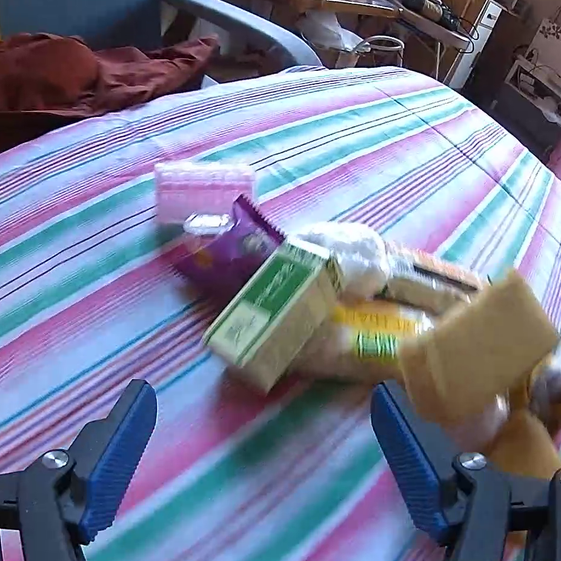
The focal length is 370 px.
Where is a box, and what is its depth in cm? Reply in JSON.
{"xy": [269, 321], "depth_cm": 16.8}
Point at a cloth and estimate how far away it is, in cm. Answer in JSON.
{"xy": [23, 86], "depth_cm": 29.7}
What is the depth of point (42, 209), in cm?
22.6
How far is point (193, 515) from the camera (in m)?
0.147
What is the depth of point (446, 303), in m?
0.229
